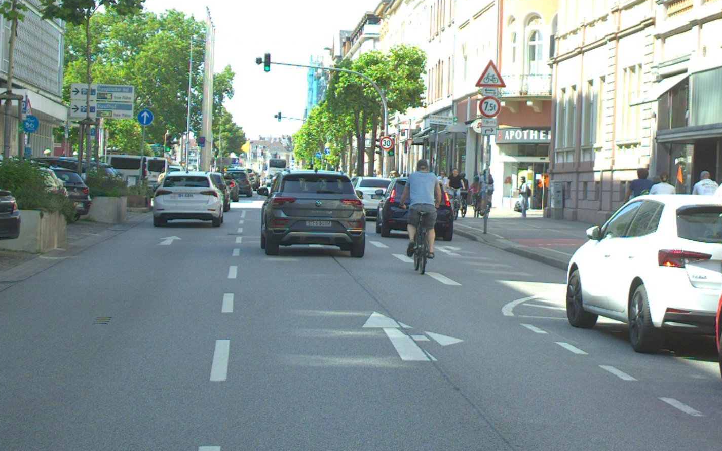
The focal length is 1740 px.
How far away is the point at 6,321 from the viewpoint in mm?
17146

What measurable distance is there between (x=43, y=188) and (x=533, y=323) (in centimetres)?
1446

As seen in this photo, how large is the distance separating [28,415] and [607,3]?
161 feet

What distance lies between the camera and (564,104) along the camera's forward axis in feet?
250

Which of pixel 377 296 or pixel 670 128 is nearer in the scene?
pixel 377 296

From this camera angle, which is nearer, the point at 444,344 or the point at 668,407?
the point at 668,407

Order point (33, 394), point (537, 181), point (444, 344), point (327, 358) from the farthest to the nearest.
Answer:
point (537, 181)
point (444, 344)
point (327, 358)
point (33, 394)

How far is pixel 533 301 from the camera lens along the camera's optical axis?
21.7 m

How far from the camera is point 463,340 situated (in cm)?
1579

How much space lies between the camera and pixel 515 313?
64.4 feet

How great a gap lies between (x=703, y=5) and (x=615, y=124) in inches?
456

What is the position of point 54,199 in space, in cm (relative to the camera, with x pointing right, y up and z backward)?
(-537, 45, -3048)

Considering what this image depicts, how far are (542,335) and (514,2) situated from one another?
210 ft

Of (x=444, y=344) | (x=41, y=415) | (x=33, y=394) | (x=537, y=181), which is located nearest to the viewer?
(x=41, y=415)

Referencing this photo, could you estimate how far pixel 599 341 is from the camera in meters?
16.8

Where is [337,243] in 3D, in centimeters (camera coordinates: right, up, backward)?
(-41, -31, -3034)

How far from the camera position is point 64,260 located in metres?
28.3

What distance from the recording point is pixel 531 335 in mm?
16883

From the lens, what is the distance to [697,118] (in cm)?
4745

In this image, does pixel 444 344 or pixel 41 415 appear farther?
pixel 444 344

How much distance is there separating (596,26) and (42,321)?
44.4 m

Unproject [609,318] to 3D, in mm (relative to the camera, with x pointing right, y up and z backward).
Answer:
(2595, -969, -18135)

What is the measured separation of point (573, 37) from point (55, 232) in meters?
36.5
